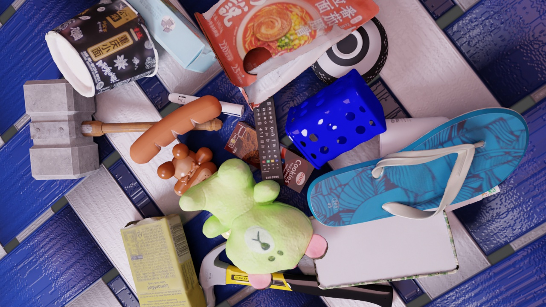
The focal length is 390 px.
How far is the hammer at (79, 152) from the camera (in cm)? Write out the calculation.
Opposite edges: (29, 122), (155, 122)
Real span parallel to the image plane ~ 21.3 cm
Apparent span = 155 - 29 = 126 px
Depth = focal length * real span / apparent span = 390 * 21.3 / 126 = 65.9 cm
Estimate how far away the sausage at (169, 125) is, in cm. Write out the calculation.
Opposite edges: (130, 156), (218, 99)
Real span parallel to the image plane ~ 16.5 cm
Apparent span = sqrt((218 - 130)**2 + (156 - 99)**2) = 105 px
Depth = focal length * real span / apparent span = 390 * 16.5 / 105 = 61.3 cm
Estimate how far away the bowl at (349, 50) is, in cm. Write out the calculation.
Opposite edges: (317, 77), (385, 30)
Real span parallel to the image plane ~ 12.1 cm
Apparent span = sqrt((385 - 317)**2 + (77 - 30)**2) = 83 px
Depth = focal length * real span / apparent span = 390 * 12.1 / 83 = 56.9 cm
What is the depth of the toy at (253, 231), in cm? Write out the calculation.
Opposite edges: (211, 175), (294, 268)
Real span parallel to the image plane ~ 18.9 cm
Apparent span = sqrt((294 - 211)**2 + (268 - 175)**2) = 125 px
Depth = focal length * real span / apparent span = 390 * 18.9 / 125 = 59.0 cm
